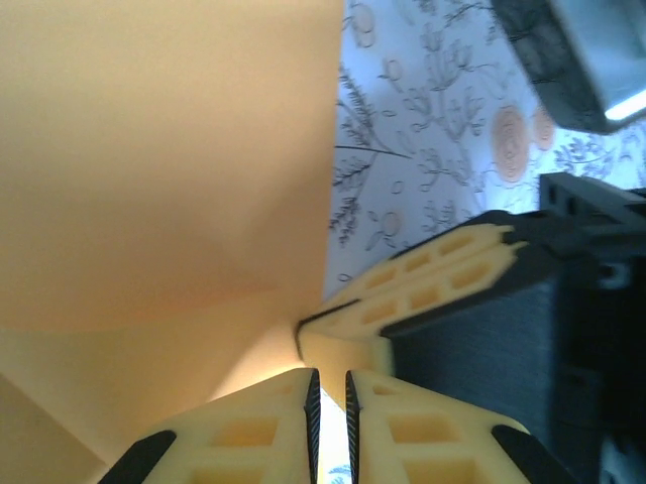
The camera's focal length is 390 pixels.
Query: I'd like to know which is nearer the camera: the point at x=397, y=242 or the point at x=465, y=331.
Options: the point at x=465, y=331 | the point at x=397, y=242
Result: the point at x=465, y=331
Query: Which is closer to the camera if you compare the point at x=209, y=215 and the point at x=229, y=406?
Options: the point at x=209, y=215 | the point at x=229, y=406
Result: the point at x=229, y=406
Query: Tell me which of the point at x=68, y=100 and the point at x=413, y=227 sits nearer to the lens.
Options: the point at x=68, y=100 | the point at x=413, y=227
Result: the point at x=68, y=100
